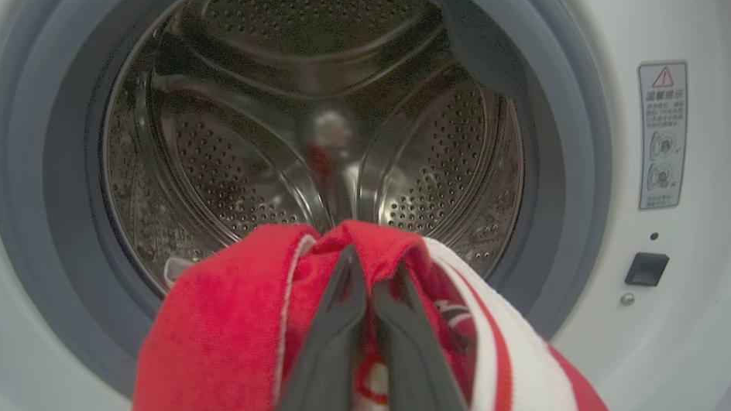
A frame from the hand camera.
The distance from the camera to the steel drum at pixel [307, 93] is 52.1 cm.
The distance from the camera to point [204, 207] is 58.5 cm.
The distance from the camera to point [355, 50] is 49.3 cm.
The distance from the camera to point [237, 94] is 52.5 cm.
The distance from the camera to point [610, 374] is 25.3 cm.
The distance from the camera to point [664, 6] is 17.4 cm.
